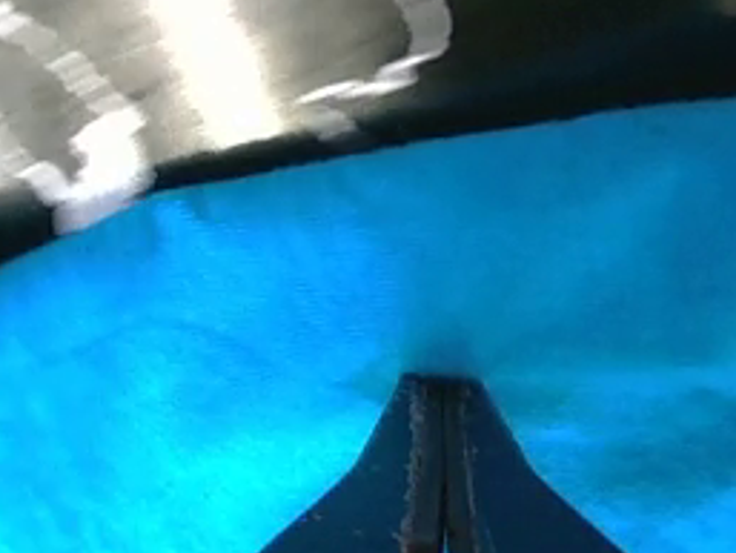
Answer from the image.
What is the distance between the camera and the surface at (x=688, y=224) in cm? Leave out the unit.
=> 12.0
8 cm: is the surface at (x=32, y=176) farther than that from the camera?
=> yes
What is the distance between the camera and the surface at (x=158, y=204) in cm? Leave out the unit.
=> 13.4
What's the depth of the surface at (x=605, y=388) in this frame in cm? Leave out the unit.
=> 13.1
Looking at this photo, what's the depth of the surface at (x=565, y=224) in cm? Leave out the unit.
=> 12.3
